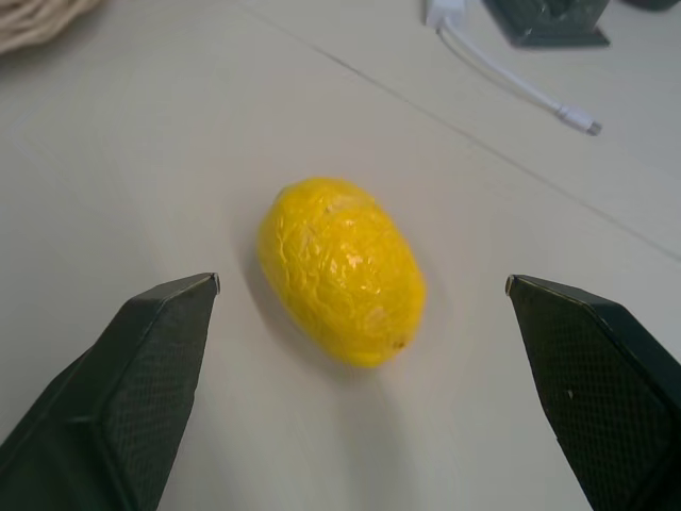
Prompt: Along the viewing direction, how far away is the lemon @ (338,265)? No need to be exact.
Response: 5 inches

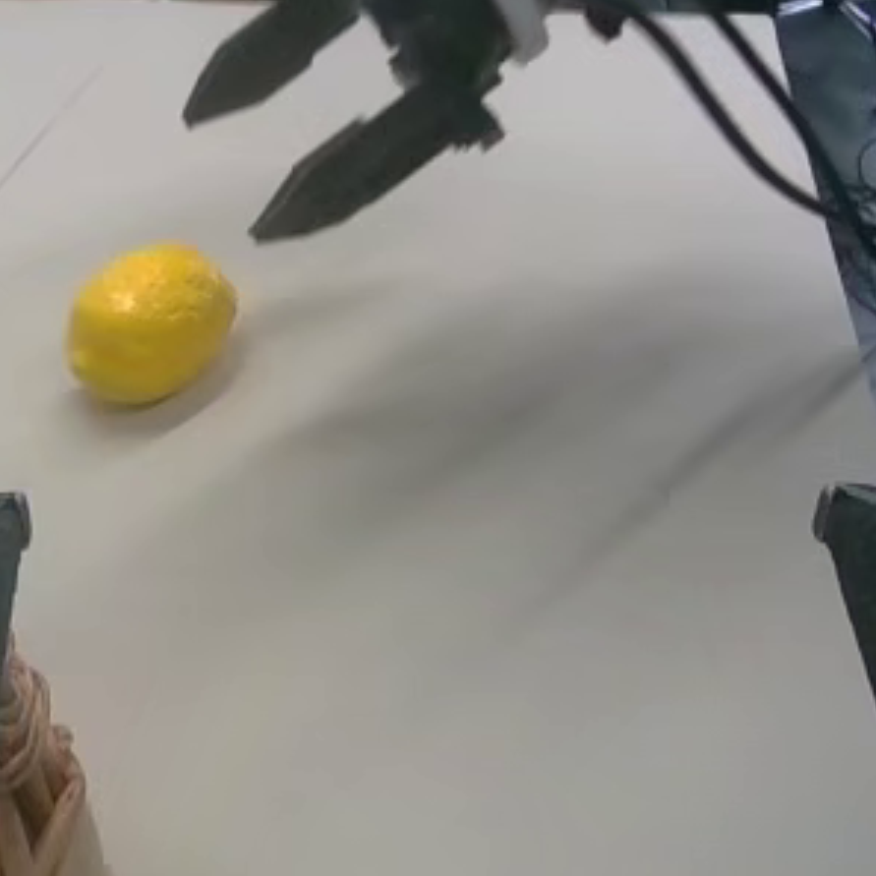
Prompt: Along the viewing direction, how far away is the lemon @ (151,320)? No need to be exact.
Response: 16 inches

